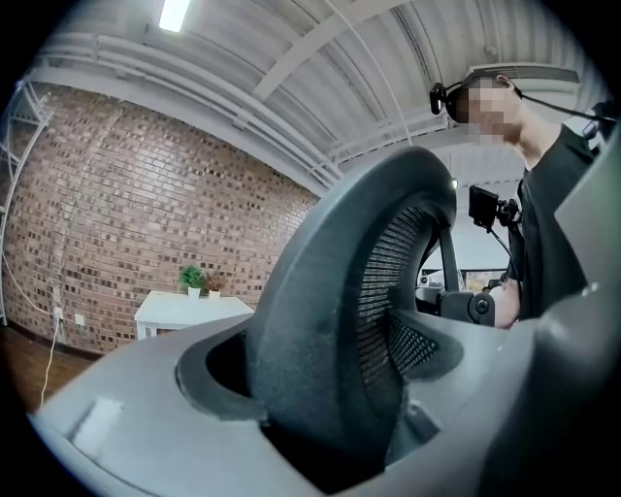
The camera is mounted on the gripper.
the spot at pixel (332, 345) camera range: 63mm
depth to the spot at pixel (358, 240): 63mm
direct distance the spot at pixel (332, 345)–the spot at pixel (377, 294): 45mm
closer to camera (the spot at pixel (376, 292) vs the spot at pixel (310, 227)): the spot at pixel (310, 227)
viewer distance to the spot at pixel (377, 294): 89mm
